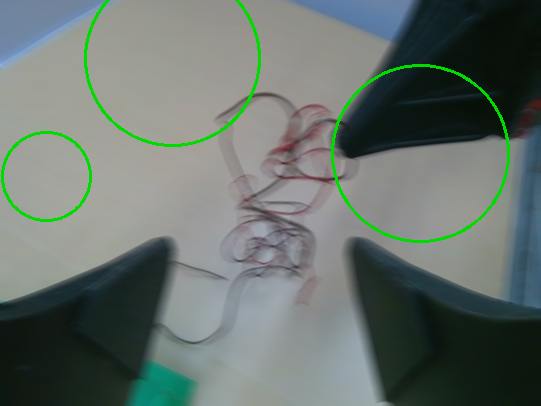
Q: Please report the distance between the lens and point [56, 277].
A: Roughly 31.8cm.
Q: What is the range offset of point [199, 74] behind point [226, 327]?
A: Roughly 18.0cm.
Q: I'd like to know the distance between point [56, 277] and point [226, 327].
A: Roughly 17.3cm.
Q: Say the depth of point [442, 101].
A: Roughly 16.2cm.
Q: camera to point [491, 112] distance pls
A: Roughly 16.6cm.
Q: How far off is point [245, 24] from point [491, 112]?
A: Roughly 51.1cm.
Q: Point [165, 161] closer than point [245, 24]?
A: Yes.
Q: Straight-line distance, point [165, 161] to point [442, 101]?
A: Roughly 32.4cm.
